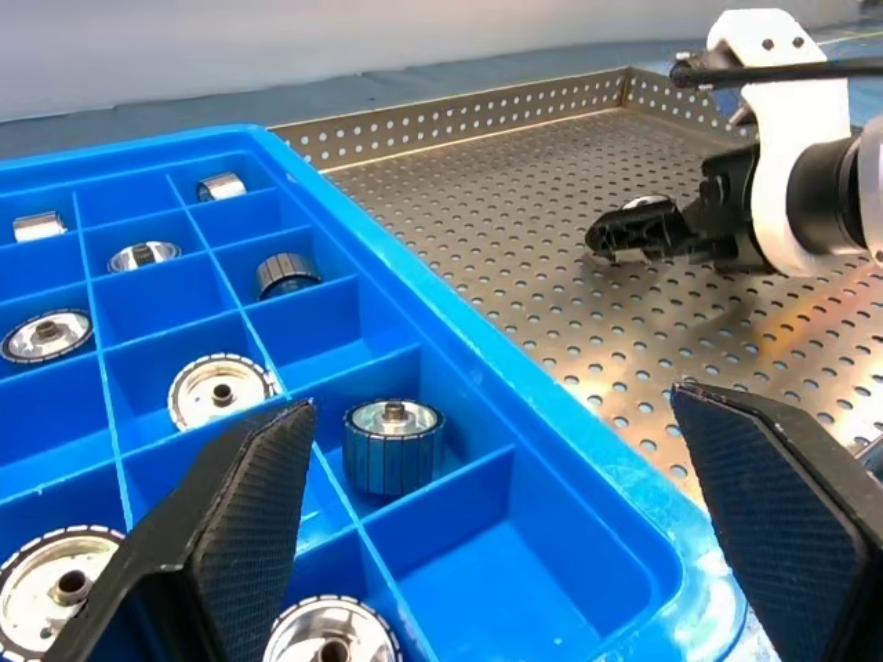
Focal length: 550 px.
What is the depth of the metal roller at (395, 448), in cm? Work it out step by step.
Actual size ~ 3.2 cm
Edges: (344, 448), (442, 448)
Size in pixels = 442 - 344 = 98 px
Depth = focal length * actual size / size in pixels = 550 * 3.2 / 98 = 18.0 cm
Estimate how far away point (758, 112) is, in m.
0.232
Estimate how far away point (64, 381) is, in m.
0.190
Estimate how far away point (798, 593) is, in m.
0.069
